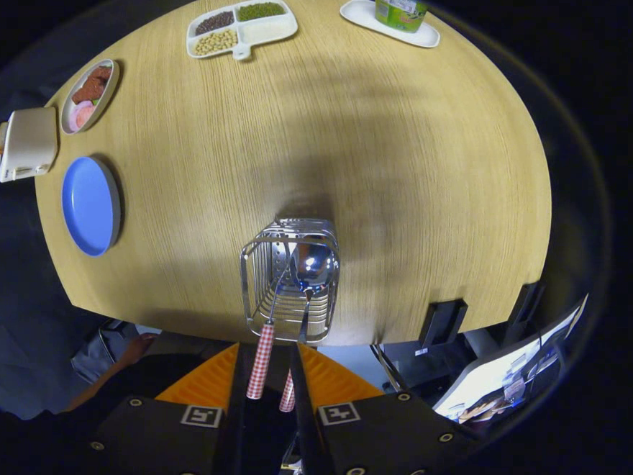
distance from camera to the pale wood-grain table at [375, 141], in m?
Its depth is about 0.232 metres.
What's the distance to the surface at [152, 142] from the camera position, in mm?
Depth: 248 millimetres.
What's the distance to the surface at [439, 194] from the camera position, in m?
It's 0.242 metres away.
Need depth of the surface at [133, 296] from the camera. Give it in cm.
That's 34.6 centimetres.
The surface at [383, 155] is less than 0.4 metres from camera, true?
Yes.
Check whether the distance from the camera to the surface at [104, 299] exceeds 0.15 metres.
Yes.
